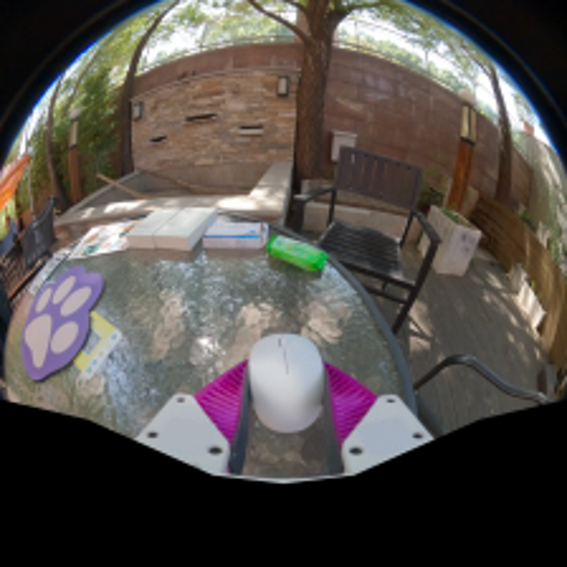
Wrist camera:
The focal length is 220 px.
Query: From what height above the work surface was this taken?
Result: 19.3 cm
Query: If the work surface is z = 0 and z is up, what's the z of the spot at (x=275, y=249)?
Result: 1.7 cm
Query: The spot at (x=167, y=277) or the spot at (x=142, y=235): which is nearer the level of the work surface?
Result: the spot at (x=167, y=277)
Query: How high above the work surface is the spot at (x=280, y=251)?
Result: 1.6 cm
